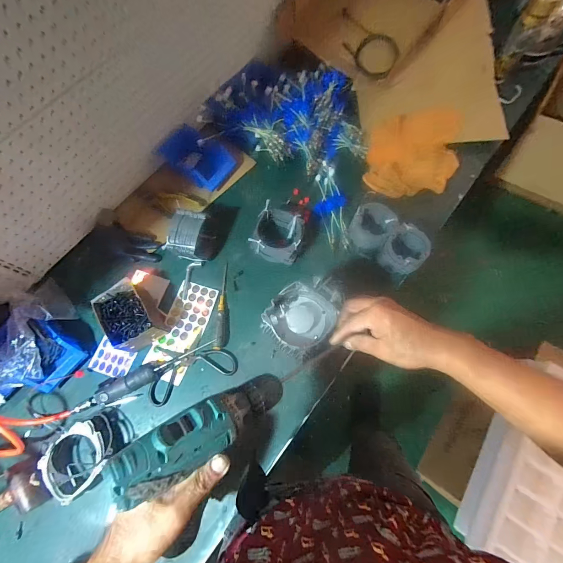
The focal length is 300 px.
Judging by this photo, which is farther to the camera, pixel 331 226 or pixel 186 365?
pixel 331 226

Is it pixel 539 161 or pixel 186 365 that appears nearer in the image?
pixel 186 365

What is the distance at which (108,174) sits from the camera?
790 millimetres

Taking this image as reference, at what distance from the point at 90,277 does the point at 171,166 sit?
0.370 meters

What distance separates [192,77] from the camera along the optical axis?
789 mm

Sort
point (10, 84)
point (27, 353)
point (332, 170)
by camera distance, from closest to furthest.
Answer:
point (10, 84), point (27, 353), point (332, 170)

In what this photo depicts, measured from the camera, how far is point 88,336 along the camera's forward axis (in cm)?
74.8

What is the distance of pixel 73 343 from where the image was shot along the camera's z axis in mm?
731

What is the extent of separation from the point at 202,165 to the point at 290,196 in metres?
0.268

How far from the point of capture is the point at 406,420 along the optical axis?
1.339m

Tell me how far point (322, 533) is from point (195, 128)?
3.035 ft

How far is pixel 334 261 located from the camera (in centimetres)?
79.6

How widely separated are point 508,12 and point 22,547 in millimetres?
2081

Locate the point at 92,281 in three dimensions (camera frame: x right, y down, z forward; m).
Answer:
(-0.487, 0.001, 0.775)

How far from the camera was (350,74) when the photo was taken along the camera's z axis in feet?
2.984

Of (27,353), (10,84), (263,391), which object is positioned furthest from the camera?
(27,353)

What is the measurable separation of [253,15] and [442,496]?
175.2 centimetres

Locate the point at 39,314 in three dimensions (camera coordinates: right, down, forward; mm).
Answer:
(-550, 75, 684)

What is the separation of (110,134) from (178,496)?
78.6cm

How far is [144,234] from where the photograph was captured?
0.826 meters

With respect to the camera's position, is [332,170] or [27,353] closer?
[27,353]

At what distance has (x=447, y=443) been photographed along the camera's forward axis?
1222 mm

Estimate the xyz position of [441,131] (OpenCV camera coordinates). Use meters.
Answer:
(0.445, -0.419, 0.840)
